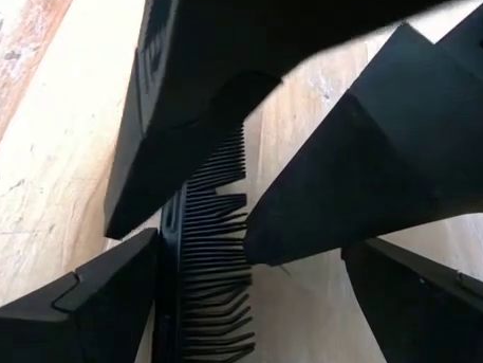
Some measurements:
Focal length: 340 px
**which way to nudge the arm for the black comb seen at (202, 342), left or right**
Left

**What's the camera's distance to the black comb seen at (202, 342)?**
10.2 cm

